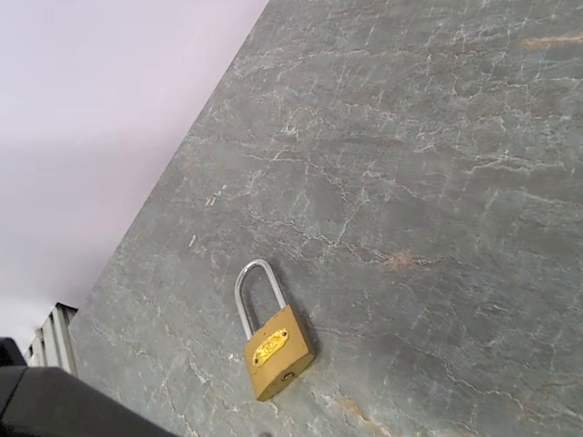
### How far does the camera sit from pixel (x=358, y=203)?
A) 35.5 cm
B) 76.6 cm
A)

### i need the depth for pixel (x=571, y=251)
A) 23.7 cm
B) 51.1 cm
A)

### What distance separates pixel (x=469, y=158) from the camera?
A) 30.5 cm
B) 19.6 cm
A)

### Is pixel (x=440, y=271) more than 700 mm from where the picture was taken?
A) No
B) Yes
A)

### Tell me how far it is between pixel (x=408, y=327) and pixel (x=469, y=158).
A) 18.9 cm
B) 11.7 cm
B)

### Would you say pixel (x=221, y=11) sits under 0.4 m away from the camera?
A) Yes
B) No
B)

